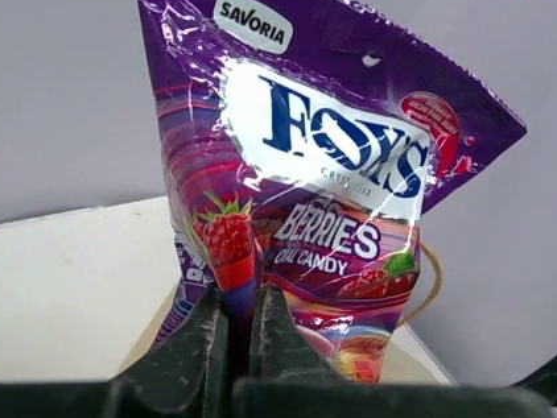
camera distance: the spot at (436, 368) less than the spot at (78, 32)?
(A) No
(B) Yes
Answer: (A) No
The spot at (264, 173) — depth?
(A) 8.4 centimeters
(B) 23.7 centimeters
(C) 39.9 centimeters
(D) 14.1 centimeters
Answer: (D) 14.1 centimeters
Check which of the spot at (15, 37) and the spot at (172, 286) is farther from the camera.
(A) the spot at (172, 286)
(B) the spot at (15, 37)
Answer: (A) the spot at (172, 286)
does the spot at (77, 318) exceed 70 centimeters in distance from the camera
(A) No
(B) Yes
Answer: (A) No
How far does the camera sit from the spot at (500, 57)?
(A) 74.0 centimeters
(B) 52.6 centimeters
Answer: (A) 74.0 centimeters
